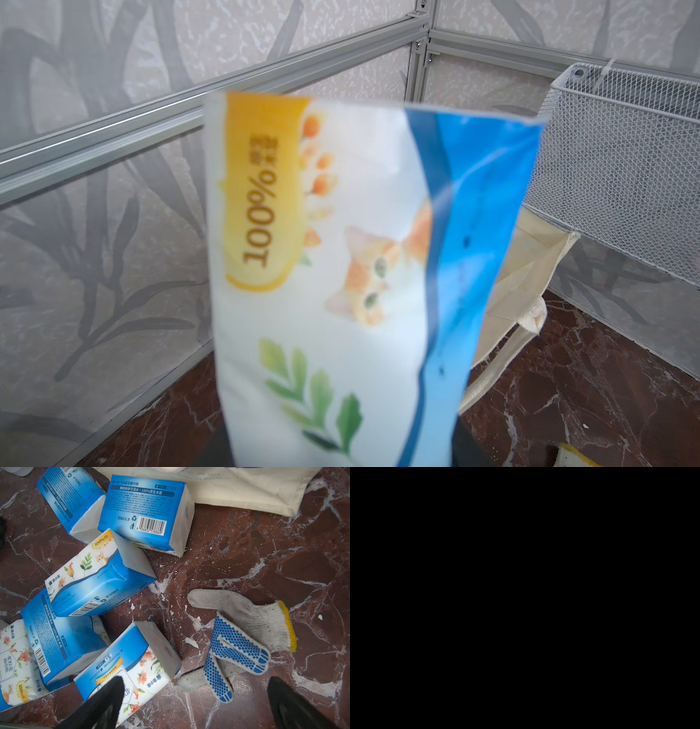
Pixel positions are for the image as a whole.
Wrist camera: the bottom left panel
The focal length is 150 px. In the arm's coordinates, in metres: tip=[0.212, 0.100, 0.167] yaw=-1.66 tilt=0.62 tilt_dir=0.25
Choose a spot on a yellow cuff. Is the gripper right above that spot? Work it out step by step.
Yellow cuff: pixel (289, 626)
Going straight down, the gripper lands at: (216, 644)
Gap right in the picture ≈ 0.108 m
Gap up in the picture ≈ 0.027 m
Picture right, in the arm's axes = (cos(yaw), sin(yaw)) = (cos(-1.66), sin(-1.66)) = (-0.089, -0.996)
Picture up, in the arm's axes = (-sin(yaw), cos(yaw)) = (0.996, -0.089)
Move = gap right × picture right + gap up × picture up = 0.108 × (-0.089, -0.996) + 0.027 × (0.996, -0.089) = (0.017, -0.110) m
New position = tip + move = (0.212, 0.100) + (0.017, -0.110) = (0.229, -0.010) m
Length of the move = √(0.017² + (-0.110)²) = 0.111 m
Lined up (within 0.02 m)? 0.111 ≥ 0.02, so no
